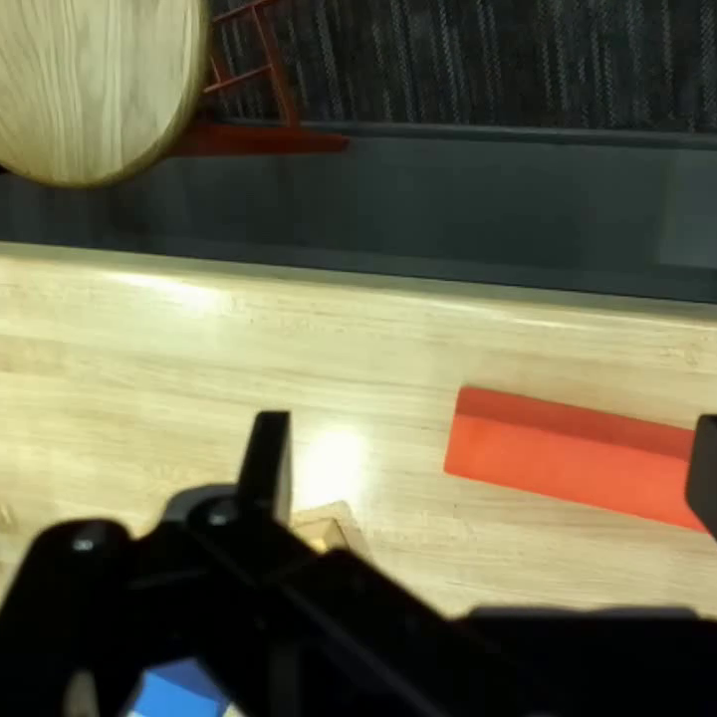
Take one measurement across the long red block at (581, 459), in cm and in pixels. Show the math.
Actual size ≈ 4.8 cm
Edge pixels: (573, 501), (592, 410)
Apparent size = sqrt((592 - 573)^2 + (501 - 410)^2) = 93 px
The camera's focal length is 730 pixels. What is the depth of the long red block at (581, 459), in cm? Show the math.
Distance from the camera = focal length * actual size / apparent size = 730 * 4.8 / 93 = 37.7 cm
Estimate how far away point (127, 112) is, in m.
0.77
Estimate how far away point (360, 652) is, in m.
0.08
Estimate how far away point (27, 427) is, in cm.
51.0
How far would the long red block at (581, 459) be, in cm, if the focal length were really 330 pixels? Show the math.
Distance from the camera = focal length * actual size / apparent size = 330 * 4.8 / 93 = 17.0 cm
